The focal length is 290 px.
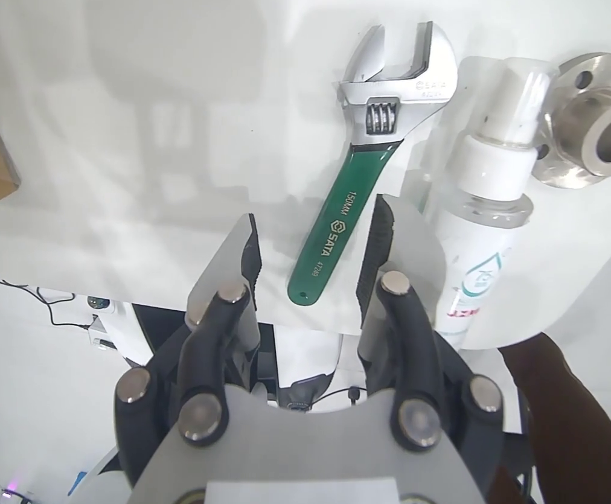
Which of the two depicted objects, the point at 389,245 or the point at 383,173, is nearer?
the point at 389,245

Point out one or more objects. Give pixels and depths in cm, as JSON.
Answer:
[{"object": "wrench", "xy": [363, 154], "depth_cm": 12.0}]

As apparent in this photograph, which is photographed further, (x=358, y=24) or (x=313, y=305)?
(x=313, y=305)

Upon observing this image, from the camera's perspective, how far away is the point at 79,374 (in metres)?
1.55

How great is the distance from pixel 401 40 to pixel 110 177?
0.15 meters

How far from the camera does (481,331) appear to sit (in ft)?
0.64

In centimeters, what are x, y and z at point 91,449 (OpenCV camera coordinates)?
(-148.1, 136.8, 207.1)

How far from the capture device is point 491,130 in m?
0.09

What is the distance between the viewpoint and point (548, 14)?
8.5cm

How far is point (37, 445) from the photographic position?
2183 millimetres

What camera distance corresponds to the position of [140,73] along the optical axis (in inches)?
4.61

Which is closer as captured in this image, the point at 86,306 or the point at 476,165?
the point at 476,165

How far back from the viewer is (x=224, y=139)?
0.13 metres

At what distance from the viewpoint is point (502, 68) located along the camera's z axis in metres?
0.09

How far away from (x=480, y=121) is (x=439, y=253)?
0.05 metres

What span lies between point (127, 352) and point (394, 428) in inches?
35.22

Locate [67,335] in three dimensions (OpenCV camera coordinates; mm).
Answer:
(-1095, 387, 1366)

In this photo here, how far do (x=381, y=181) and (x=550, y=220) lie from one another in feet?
0.30
